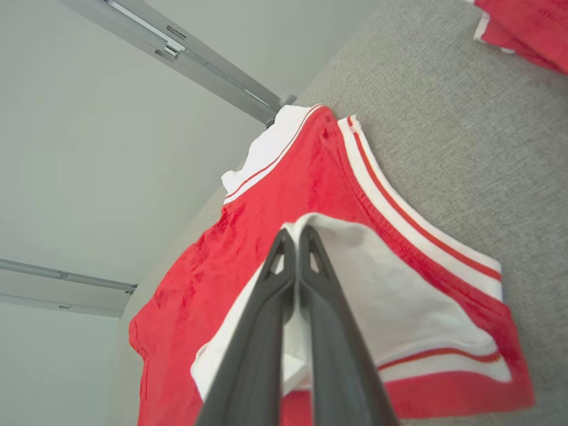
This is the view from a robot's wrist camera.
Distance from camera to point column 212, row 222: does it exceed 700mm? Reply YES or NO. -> NO
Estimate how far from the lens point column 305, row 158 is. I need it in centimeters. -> 26.9cm
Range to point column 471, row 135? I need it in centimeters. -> 17.0cm
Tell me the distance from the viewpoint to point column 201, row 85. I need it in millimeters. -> 596mm
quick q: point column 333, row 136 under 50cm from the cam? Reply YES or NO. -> YES
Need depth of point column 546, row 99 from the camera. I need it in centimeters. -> 14.6cm
